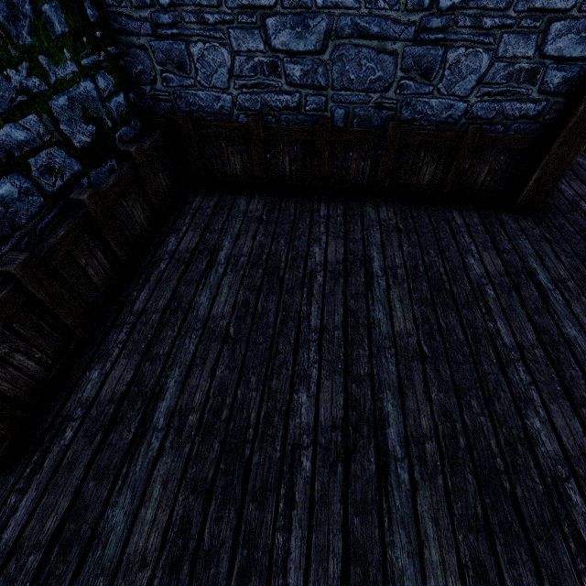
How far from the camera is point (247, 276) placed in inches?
142

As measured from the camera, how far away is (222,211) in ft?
14.7

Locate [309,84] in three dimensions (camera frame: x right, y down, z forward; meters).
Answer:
(0.20, -2.61, 3.68)

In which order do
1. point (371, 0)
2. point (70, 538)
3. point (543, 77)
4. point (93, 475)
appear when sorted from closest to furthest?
point (70, 538)
point (93, 475)
point (371, 0)
point (543, 77)

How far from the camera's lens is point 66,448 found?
94.8 inches

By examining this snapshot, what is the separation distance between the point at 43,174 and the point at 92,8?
2.00m

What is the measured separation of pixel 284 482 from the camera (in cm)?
224

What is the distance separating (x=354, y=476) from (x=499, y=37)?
15.1ft

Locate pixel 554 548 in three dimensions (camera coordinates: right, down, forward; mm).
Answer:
(1776, 1738, 1990)

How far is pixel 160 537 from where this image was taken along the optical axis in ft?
6.68

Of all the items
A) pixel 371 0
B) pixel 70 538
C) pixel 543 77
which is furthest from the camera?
pixel 543 77

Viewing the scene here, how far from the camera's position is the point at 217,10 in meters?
3.24

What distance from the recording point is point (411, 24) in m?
3.15

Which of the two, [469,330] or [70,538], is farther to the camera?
[469,330]

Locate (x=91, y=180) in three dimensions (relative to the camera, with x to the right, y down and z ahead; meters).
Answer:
(-2.31, -1.28, 3.35)

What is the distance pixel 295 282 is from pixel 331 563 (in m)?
2.52

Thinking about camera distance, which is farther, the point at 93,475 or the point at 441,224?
the point at 441,224

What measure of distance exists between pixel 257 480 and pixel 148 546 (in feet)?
2.67

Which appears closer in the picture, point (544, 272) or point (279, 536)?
point (279, 536)

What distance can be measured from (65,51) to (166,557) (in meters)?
4.48

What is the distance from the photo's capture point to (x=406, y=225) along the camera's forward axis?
425 centimetres

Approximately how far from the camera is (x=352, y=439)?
243 cm

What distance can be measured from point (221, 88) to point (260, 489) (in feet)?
14.8
